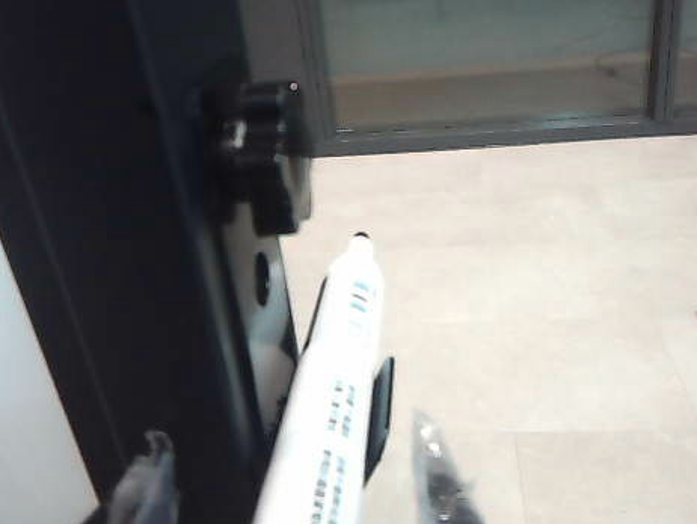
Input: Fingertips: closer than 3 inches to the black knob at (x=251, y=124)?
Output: yep
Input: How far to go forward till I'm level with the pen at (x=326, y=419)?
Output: 0.013 meters
